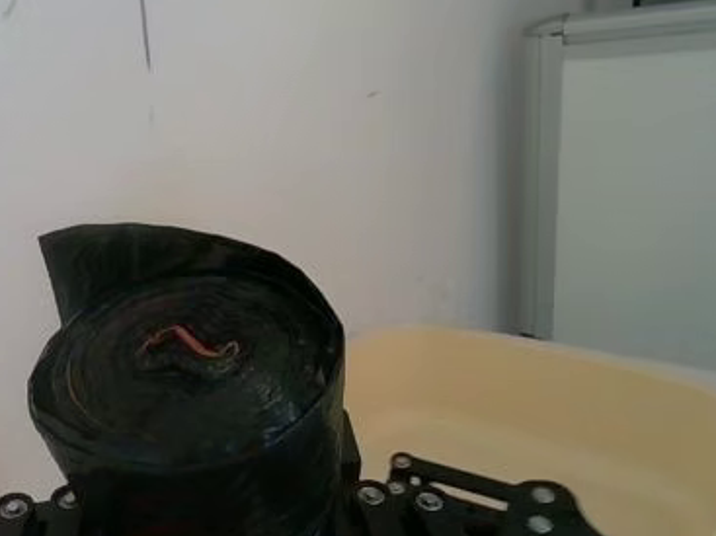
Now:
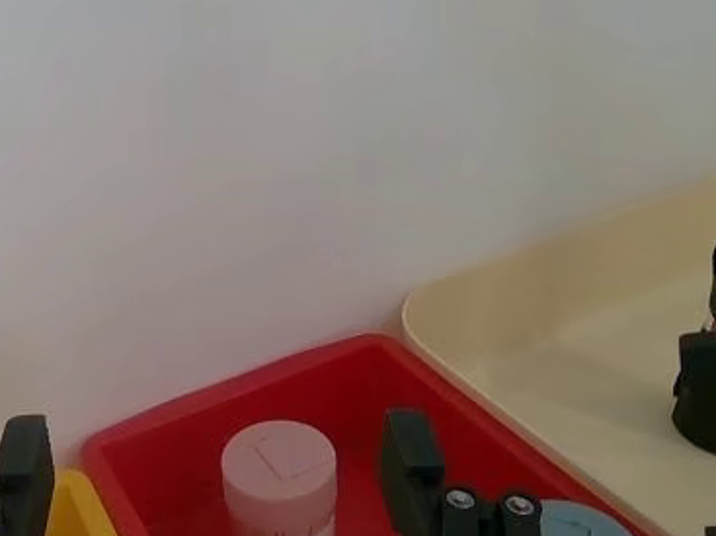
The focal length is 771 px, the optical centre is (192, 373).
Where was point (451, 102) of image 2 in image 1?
[13, 409]
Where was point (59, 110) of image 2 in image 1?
out of view
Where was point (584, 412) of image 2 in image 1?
out of view
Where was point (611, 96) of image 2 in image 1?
hidden
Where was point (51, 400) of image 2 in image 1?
out of view
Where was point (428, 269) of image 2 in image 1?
out of view
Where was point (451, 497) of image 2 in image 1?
on the gripper
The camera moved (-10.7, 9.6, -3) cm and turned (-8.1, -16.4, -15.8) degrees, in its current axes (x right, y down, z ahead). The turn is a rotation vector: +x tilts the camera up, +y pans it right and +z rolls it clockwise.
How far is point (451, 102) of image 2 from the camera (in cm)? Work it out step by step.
In image 1: (13, 409)
Lens distortion: small
Without the rotation = (13, 409) rotated by (8.1, 16.4, 15.8) degrees = (246, 282)
Parallax in x = 246 - 451 = -205 px
Pixels from centre = 246 - 192 = 54 px
Depth = (focal length * move right - pixels from centre * move ahead) / parallax = (771 * (-10.7) - 54 * (-3)) / (-205) = (-8249.7 - (-162)) / (-205) = -8087.7 / (-205) = 39.5 cm
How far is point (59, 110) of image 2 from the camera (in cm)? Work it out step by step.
In image 1: out of view, so can't triangulate
Depth ~ 29.6 cm
